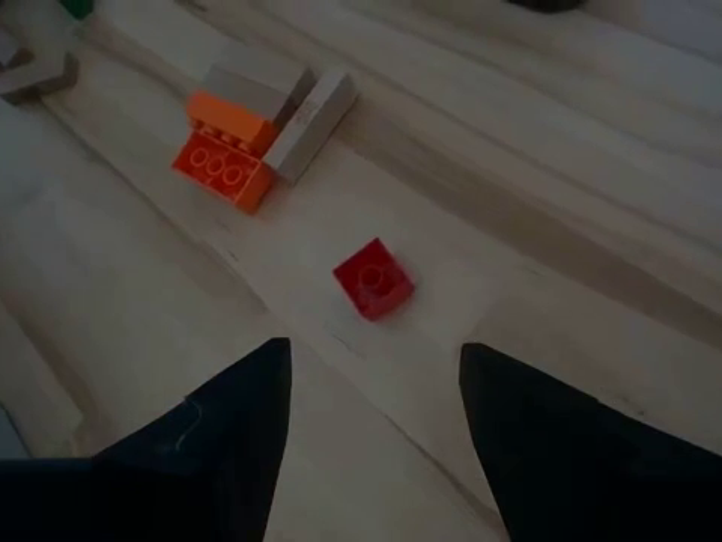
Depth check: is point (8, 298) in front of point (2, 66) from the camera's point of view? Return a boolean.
True

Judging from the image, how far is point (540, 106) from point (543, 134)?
0.019 metres

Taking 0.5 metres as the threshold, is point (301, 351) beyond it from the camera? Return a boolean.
False

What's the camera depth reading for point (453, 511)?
0.242 metres

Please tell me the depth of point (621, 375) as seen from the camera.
0.238 metres

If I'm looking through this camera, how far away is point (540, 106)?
0.287 metres

